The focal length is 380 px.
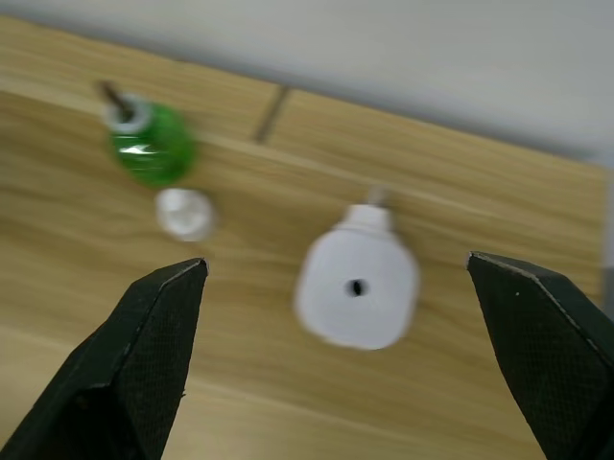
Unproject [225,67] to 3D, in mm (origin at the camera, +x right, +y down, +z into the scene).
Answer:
(-58, -118, 270)

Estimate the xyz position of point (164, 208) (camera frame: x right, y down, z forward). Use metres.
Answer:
(-0.077, -0.012, 0.204)

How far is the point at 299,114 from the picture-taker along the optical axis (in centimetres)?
25.6

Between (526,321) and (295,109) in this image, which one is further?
(295,109)

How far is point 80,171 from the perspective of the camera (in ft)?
0.775

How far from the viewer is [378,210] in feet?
0.684

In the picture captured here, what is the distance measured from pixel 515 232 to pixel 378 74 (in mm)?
136

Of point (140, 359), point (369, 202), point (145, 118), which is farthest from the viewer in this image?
point (369, 202)

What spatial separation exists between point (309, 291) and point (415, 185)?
10.6 centimetres

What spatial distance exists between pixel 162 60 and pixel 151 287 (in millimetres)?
234

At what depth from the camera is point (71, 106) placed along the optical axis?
0.247 meters

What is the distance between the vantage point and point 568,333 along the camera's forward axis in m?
0.063

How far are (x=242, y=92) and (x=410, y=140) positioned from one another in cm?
12.0

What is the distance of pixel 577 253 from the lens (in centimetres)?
24.2

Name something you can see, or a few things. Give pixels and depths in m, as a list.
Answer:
- white heater [358,288]: 0.194 m

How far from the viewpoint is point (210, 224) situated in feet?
0.734

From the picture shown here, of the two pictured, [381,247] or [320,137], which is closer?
[381,247]

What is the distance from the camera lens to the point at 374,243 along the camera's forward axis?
197 mm
